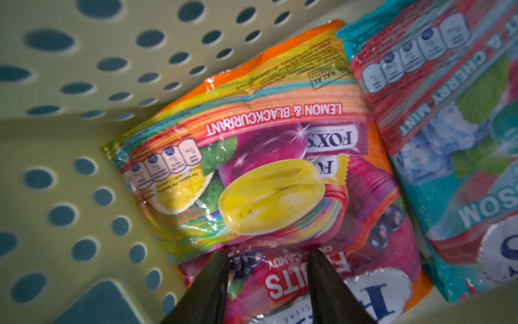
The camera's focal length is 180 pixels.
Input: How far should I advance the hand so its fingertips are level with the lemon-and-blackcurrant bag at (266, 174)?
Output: 1.7 cm
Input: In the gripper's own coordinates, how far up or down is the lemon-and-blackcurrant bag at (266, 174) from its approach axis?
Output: 4.0 cm up
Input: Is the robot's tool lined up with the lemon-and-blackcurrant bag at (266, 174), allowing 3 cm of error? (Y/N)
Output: N
